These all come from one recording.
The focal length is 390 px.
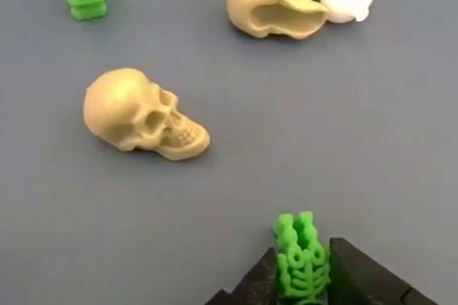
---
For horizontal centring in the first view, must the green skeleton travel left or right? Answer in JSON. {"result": "left"}
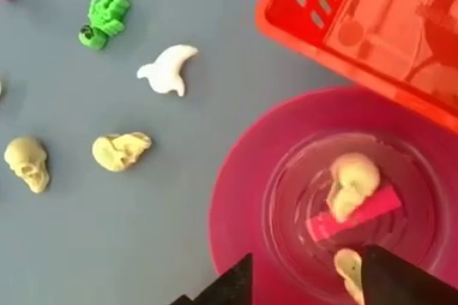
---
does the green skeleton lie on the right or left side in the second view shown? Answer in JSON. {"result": "left"}
